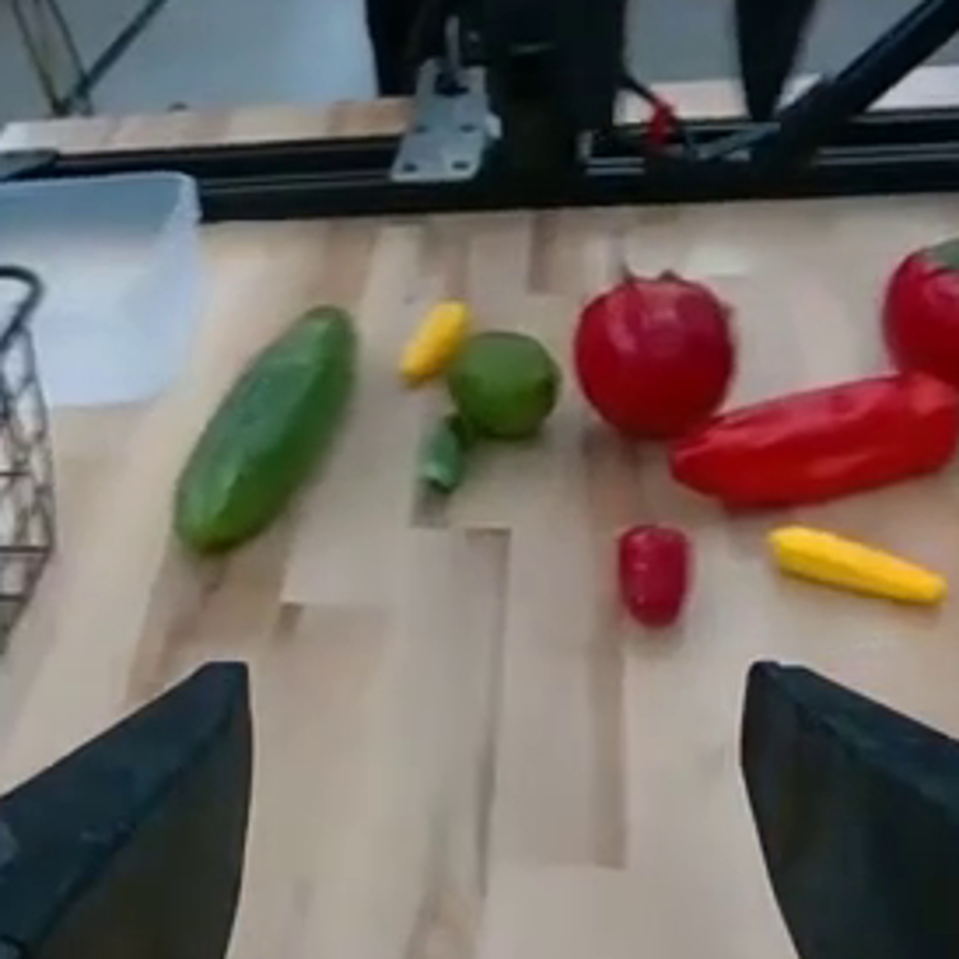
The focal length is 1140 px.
Does the green lime-like fruit near (502, 372) have a width below 0.03m? Answer in JSON.
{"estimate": false}

If the robot picked up the green lime-like fruit near (502, 372), which horizontal direction would it need to carry it to reach the green cucumber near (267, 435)? Answer in JSON.
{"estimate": "left"}

Does the green cucumber stay within the width that fits between gripper fingers opened to 0.1m? Answer in JSON.
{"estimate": true}

